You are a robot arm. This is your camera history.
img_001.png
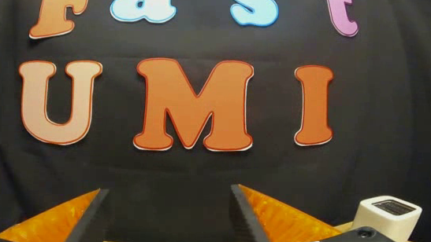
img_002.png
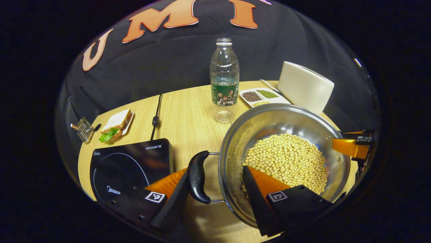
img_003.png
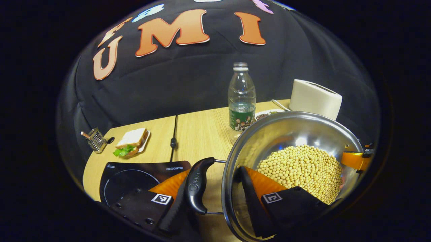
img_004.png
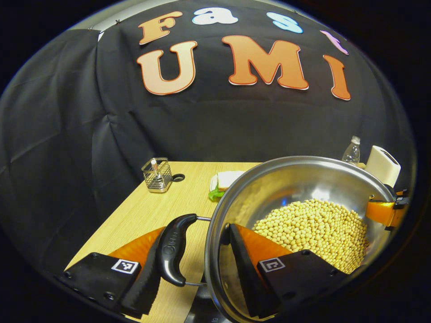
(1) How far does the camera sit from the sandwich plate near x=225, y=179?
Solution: 45.0 centimetres, roughly.
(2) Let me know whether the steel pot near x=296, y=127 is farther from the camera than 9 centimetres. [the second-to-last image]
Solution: yes
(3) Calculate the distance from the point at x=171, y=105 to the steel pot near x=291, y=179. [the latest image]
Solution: They're about 56.8 centimetres apart.
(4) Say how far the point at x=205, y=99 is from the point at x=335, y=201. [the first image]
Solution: Roughly 59.3 centimetres in a straight line.
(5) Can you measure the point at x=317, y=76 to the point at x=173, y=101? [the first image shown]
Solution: About 46.5 centimetres, straight-line.
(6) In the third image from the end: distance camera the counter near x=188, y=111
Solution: Its depth is about 31.7 centimetres.
